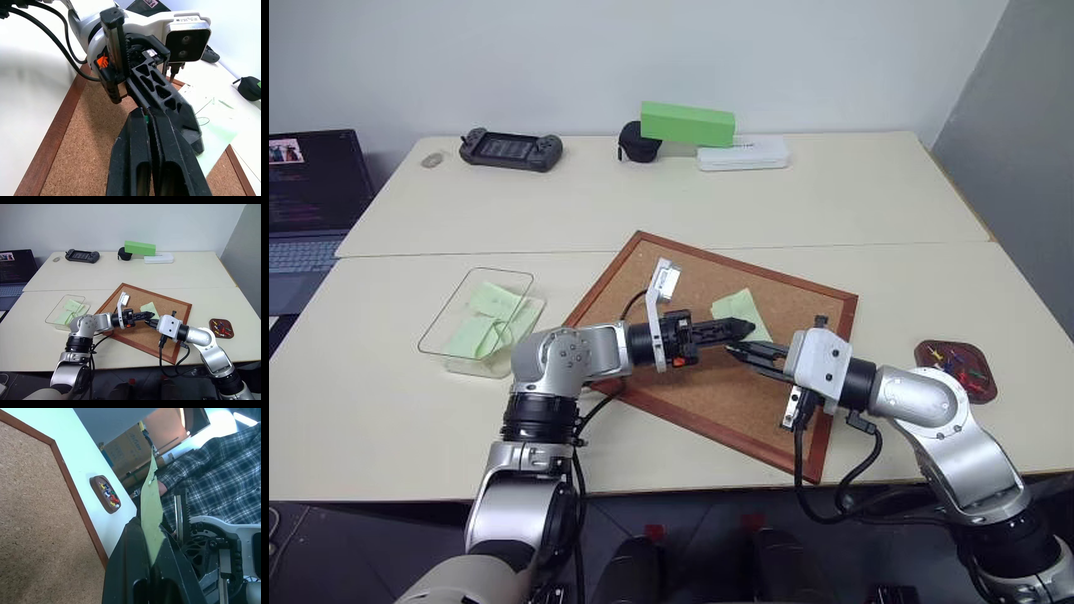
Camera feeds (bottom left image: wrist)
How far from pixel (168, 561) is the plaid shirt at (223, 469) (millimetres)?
802
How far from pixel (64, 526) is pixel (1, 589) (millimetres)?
93
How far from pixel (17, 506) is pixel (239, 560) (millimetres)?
196
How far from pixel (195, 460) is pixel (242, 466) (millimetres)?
185
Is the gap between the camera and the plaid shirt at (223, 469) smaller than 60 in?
yes
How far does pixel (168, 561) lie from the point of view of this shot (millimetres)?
62
